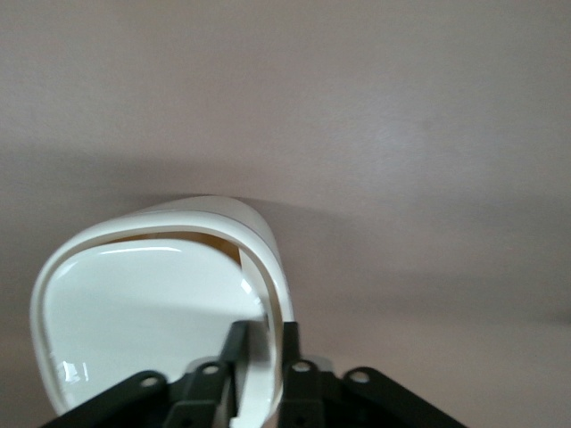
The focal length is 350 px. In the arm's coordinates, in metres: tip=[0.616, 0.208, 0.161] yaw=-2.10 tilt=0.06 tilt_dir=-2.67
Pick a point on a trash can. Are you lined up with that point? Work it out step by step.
Trash can: at (147, 325)
Where the gripper would land: (268, 325)
Error right in the picture ≈ -0.058 m
Error up in the picture ≈ -0.002 m
Picture right, in the arm's axes = (cos(yaw), sin(yaw)) = (cos(-2.10), sin(-2.10)) = (-0.505, -0.863)
Picture up, in the arm's axes = (-sin(yaw), cos(yaw)) = (0.863, -0.505)
Move = error right × picture right + error up × picture up = -0.058 × (-0.505, -0.863) + (-0.002) × (0.863, -0.505) = (0.028, 0.051) m
New position = tip + move = (0.616, 0.208) + (0.028, 0.051) = (0.644, 0.259) m
Distance to move = √(0.028² + 0.051²) = 0.058 m
Lined up (within 0.02 m)? 0.058 ≥ 0.02, so no
